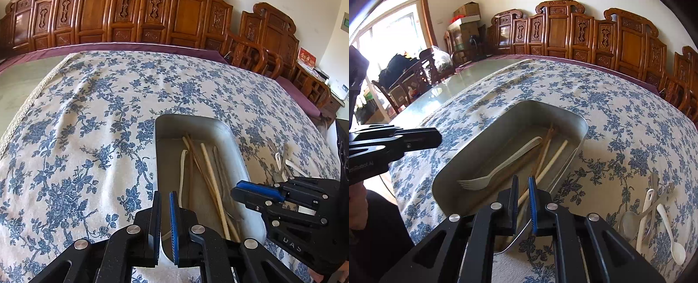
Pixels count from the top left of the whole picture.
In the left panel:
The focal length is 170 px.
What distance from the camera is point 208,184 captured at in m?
0.24

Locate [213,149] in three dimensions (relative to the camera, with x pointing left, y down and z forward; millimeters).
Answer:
(-68, 13, 296)

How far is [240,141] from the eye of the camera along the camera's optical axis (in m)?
0.33

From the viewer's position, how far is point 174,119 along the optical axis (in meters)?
0.26

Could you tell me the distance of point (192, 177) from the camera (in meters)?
0.25

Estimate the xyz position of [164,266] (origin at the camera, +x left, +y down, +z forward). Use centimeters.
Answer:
(0.9, 14.2, 15.5)

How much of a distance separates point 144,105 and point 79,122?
0.14 meters

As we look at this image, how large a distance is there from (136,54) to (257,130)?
49.2 centimetres

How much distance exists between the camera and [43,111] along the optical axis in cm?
28.7

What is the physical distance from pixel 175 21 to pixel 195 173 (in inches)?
48.15

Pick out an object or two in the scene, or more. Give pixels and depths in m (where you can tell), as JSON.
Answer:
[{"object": "blue floral tablecloth", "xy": [83, 132], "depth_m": 0.269}, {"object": "glass-topped table", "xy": [0, 99]}, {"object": "metal tray", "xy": [237, 160], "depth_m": 0.232}]

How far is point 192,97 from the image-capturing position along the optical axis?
40.1cm

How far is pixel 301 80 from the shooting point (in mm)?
1196

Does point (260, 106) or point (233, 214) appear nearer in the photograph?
point (233, 214)

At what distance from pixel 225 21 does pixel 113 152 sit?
1.37 metres

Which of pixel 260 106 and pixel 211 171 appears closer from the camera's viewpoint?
pixel 211 171

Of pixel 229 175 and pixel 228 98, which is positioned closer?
pixel 229 175

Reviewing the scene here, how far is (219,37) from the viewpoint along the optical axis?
3.706 feet
